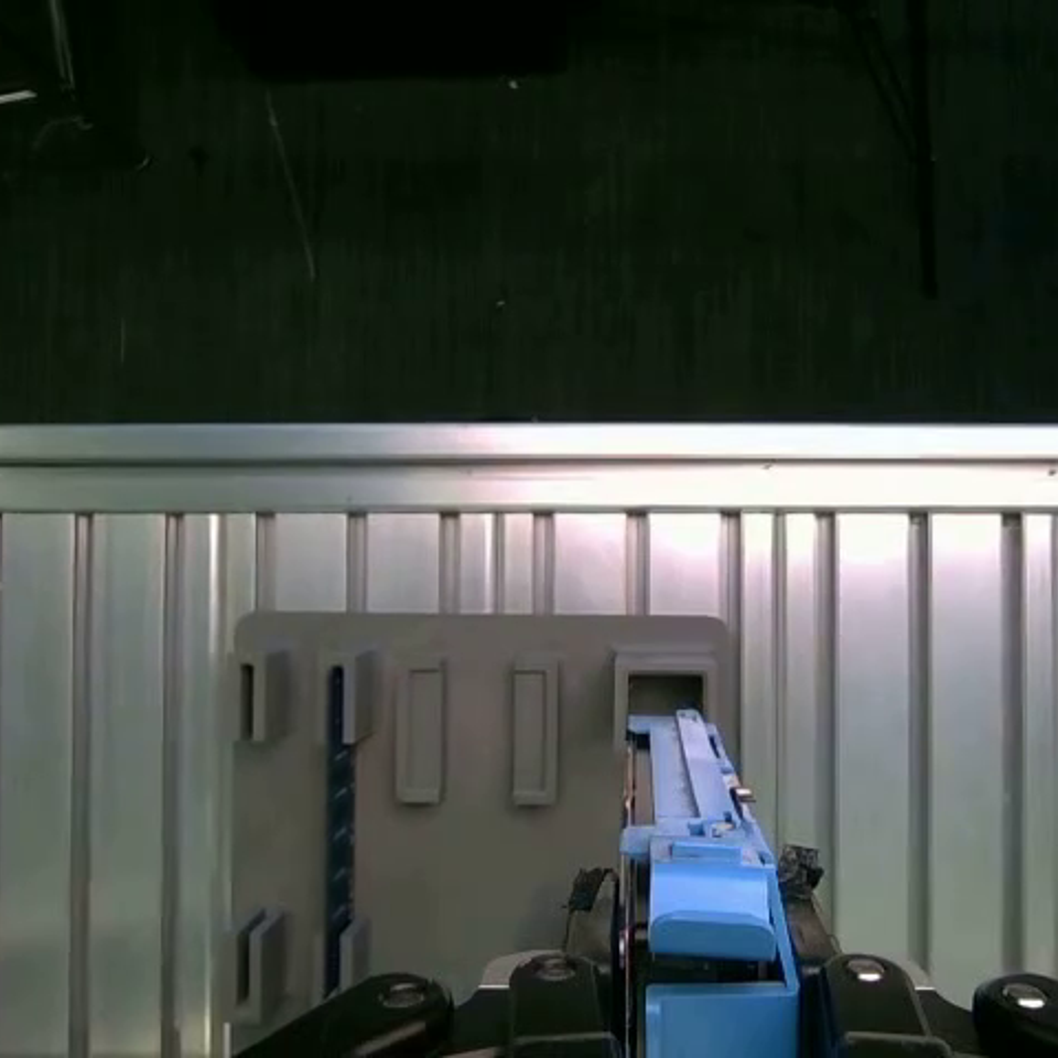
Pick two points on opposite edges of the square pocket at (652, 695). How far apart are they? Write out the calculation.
Physical size ≈ 4.0 cm
Edge pixels: (613, 697), (717, 692)
Apparent size = √((717 − 613)² + (697 − 692)²) = 104 px
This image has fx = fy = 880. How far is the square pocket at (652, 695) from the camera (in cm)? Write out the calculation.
Depth = focal length × physical size ÷ apparent size = 880 × 4.0 ÷ 104 = 33.8 cm
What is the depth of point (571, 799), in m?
0.36
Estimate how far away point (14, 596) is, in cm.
36.9
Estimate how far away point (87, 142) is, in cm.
119.2
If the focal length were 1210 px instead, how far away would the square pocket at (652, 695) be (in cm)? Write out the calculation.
Depth = focal length × physical size ÷ apparent size = 1210 × 4.0 ÷ 104 = 46.5 cm
